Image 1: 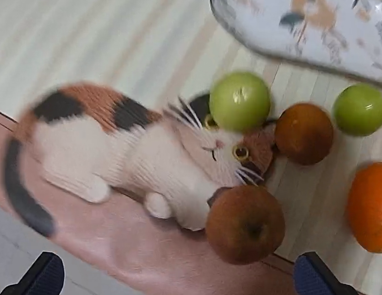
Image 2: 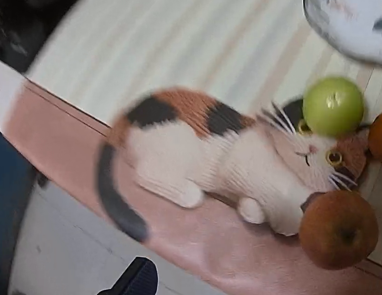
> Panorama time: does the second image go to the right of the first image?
No.
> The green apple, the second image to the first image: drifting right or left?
Left.
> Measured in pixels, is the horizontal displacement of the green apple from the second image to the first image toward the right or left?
Left.
